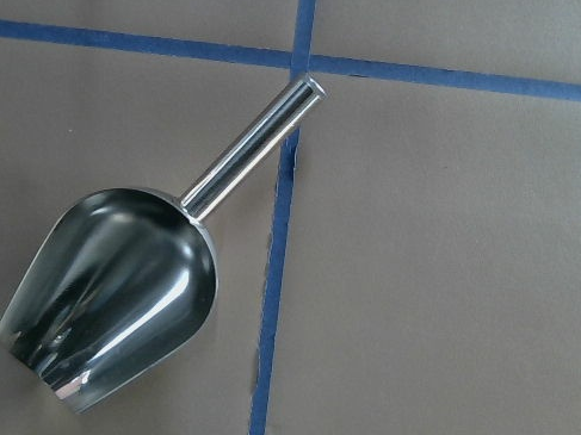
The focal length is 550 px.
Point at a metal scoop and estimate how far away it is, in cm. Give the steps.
Position in the image: (118, 287)
Opposite edges: (36, 372), (312, 79)
Size in the image = sqrt((312 - 36)**2 + (372 - 79)**2) = 403 px
True size ~ 23.4 cm
Distance from the camera = focal length * true size / size in the image = 550 * 23.4 / 403 = 31.9 cm
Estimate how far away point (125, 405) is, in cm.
34.8
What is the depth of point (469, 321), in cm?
34.6
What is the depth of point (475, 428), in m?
0.350
